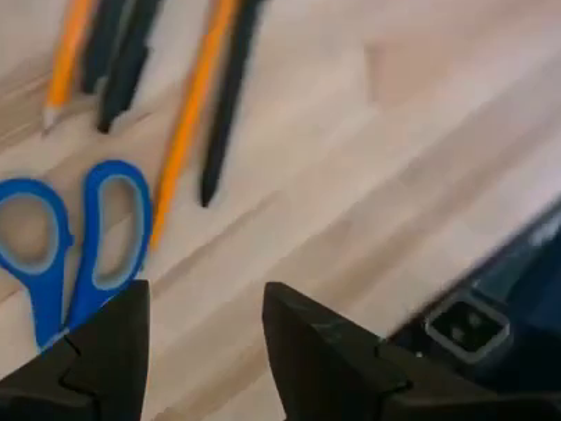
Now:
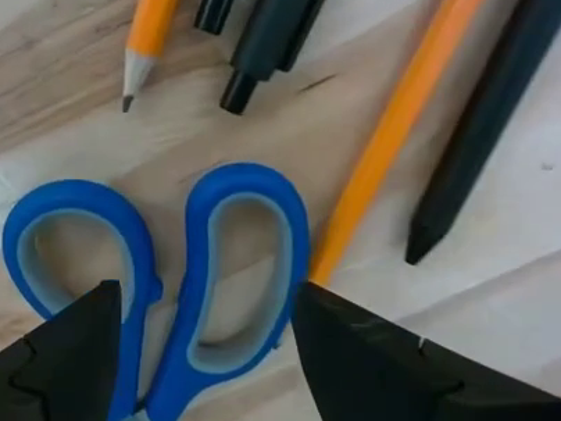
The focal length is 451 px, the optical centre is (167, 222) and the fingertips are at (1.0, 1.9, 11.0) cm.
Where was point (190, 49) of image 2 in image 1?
[78, 102]
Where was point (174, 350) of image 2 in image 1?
[83, 278]
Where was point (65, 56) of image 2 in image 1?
[10, 108]
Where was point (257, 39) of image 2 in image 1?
[112, 96]
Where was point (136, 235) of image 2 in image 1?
[58, 205]
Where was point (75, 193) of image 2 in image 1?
[23, 183]
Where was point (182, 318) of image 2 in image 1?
[86, 258]
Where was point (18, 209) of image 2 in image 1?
out of view
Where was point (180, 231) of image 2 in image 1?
[80, 203]
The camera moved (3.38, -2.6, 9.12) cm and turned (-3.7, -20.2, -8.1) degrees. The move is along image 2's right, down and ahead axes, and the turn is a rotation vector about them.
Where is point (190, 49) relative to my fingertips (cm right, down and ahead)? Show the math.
Match in image 1: (78, 102)
Lens distortion: small
Without the rotation = (78, 102) rotated by (3.7, 20.2, 8.1) degrees = (258, 70)
Parallax in x = 258 - 190 = 68 px
Pixels from centre = 258 - 167 = 91 px
Depth = (focal length * move right - pixels from centre * move ahead) / parallax = (451 * 3.38 - 91 * 9.12) / 68 = (1524.38 - 829.92) / 68 = 694.46 / 68 = 10.2 cm
Right of the camera = (x - centre x) * depth / focal length = (190 - 167) * 10.2 / 451 = 0.5 cm
Down from the camera = (y - centre y) * depth / focal length = (49 - 222) * 10.2 / 451 = -3.9 cm
Offset = (right, down, depth) - fingertips = (0.5, -3.9, 10.2) - (1.0, 1.9, 11.0) = (-0.5, -5.8, -0.8) cm
Between the fingers? no
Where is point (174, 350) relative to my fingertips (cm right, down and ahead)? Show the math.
Match in image 1: (83, 278)
Lens distortion: small
Without the rotation = (83, 278) rotated by (3.7, 20.2, 8.1) degrees = (238, 247)
Parallax in y = 247 - 350 = -103 px
Pixels from centre = 247 - 222 = 25 px
Depth = (focal length * move down - pixels from centre * move ahead) / parallax = (451 * (-2.6) - 25 * 9.12) / (-103) = (-1172.6 - 228) / (-103) = -1400.6 / (-103) = 13.6 cm
Right of the camera = (x - centre x) * depth / focal length = (174 - 167) * 13.6 / 451 = 0.2 cm
Down from the camera = (y - centre y) * depth / focal length = (350 - 222) * 13.6 / 451 = 3.9 cm
Offset = (right, down, depth) - fingertips = (0.2, 3.9, 13.6) - (1.0, 1.9, 11.0) = (-0.8, 2.0, 2.6) cm
Between the fingers? no
